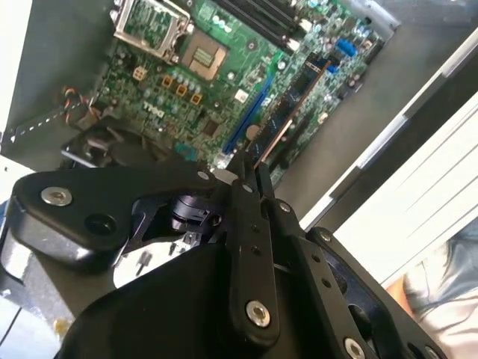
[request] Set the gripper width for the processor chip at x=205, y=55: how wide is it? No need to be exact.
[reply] 40 mm.
